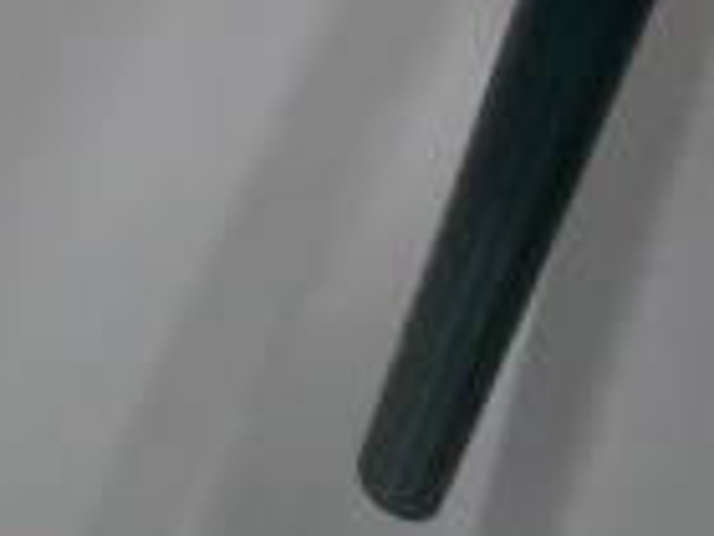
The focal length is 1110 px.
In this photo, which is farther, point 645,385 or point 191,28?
point 191,28

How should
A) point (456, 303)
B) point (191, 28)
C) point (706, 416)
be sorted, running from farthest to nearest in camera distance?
point (191, 28)
point (706, 416)
point (456, 303)

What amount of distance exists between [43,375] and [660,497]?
0.308ft

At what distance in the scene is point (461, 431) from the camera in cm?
14.3

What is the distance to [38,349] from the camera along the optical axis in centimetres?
17.1

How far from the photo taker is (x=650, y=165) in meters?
0.18

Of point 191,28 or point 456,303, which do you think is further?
point 191,28

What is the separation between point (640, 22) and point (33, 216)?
0.10 metres

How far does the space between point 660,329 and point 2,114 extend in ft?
0.37

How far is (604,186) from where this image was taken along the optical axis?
0.18 meters

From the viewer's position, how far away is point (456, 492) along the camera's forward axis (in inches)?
6.48

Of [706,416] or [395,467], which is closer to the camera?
[395,467]

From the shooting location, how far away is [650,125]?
0.616 ft

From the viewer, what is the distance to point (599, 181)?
184 mm

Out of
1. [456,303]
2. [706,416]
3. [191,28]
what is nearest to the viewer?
[456,303]

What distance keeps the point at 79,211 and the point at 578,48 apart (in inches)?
3.46

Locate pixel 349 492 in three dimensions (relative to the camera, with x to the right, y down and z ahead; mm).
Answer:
(-1, 33, 164)

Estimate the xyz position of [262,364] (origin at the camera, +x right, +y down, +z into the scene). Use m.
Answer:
(-0.015, 0.015, 0.171)

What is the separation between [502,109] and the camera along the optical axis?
13.5 centimetres

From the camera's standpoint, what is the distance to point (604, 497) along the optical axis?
0.17m

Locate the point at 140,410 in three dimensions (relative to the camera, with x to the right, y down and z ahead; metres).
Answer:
(-0.033, 0.021, 0.168)

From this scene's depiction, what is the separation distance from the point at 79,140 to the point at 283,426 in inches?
2.37

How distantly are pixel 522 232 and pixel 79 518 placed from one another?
7.8 centimetres
